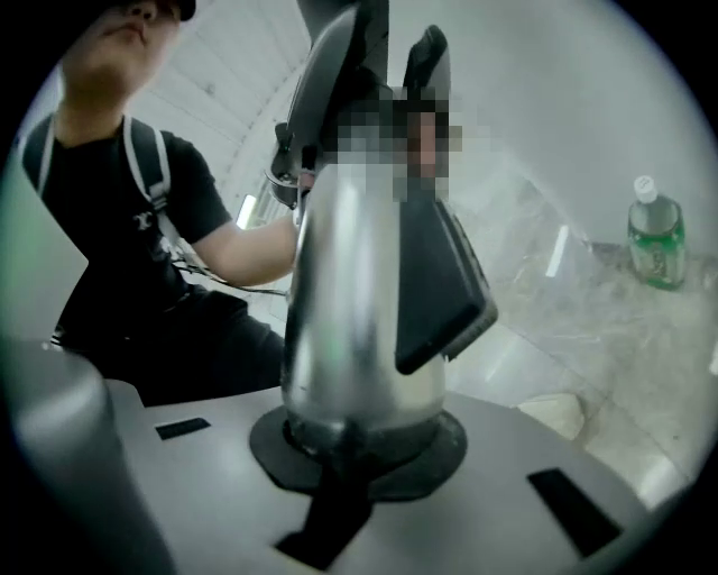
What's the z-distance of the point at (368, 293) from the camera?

7.8 centimetres

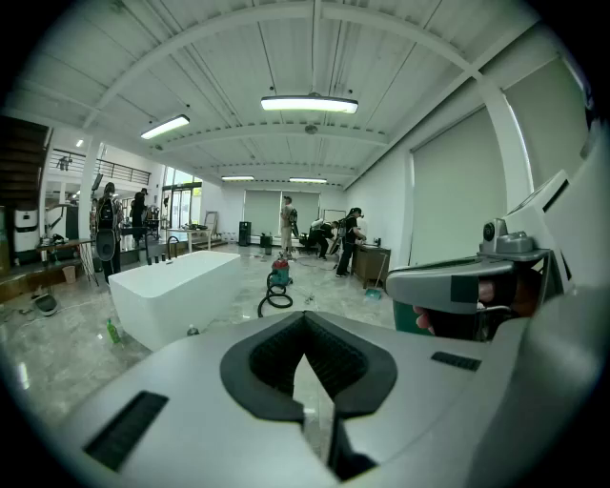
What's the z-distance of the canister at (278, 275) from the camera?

246.9 centimetres

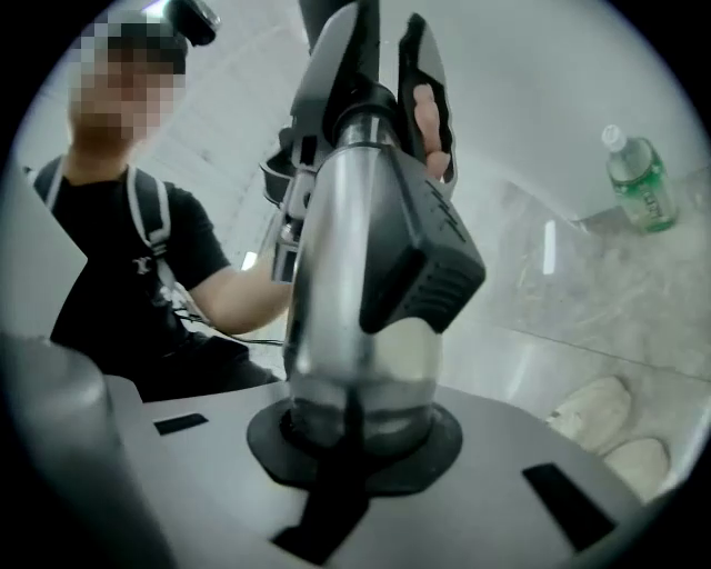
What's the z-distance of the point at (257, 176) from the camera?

239.1 centimetres

